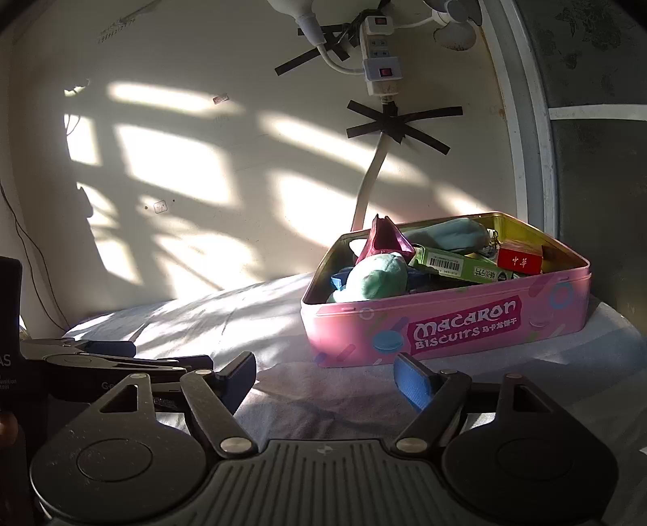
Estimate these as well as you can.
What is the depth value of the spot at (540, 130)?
41.2cm or so.
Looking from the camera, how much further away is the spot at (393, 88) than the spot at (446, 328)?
The spot at (393, 88) is 18.9cm farther back.
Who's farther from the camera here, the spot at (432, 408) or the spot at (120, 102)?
The spot at (120, 102), it's more distant.
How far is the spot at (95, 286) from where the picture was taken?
Roughly 64.7cm.
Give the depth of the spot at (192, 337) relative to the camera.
Close to 43.3cm.
